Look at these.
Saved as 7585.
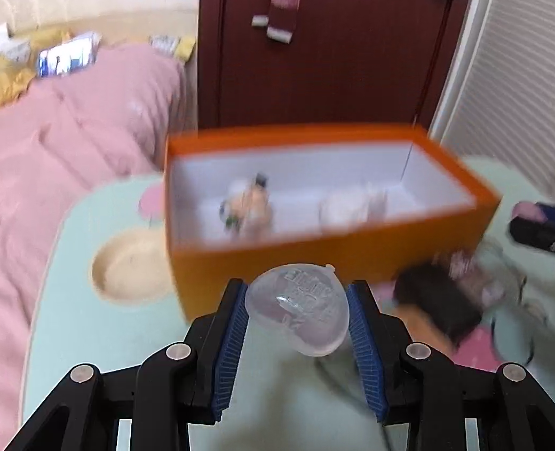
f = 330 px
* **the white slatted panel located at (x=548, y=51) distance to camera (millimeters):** 505
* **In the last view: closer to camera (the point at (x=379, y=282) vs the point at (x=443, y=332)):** point at (x=443, y=332)
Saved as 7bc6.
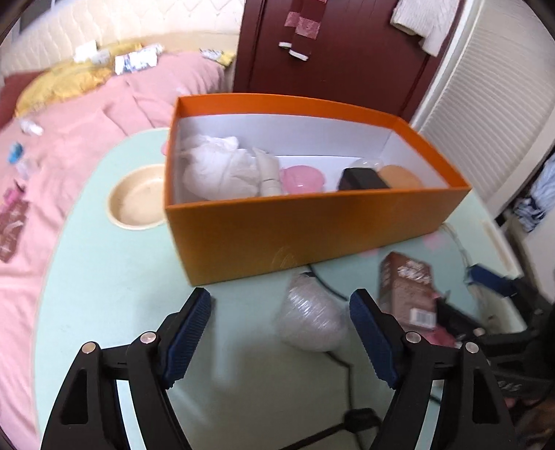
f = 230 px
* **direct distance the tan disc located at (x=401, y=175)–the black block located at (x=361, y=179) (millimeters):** 61
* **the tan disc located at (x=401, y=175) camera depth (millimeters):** 196
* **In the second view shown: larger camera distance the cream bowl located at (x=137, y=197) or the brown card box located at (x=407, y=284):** cream bowl
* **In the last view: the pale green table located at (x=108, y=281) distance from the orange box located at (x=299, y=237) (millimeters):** 124
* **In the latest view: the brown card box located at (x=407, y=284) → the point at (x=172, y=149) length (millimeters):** 165
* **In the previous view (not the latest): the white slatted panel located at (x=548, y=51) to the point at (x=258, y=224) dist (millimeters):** 823
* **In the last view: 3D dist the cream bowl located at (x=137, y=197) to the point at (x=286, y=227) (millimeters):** 152
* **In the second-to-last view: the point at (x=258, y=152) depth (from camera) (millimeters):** 270
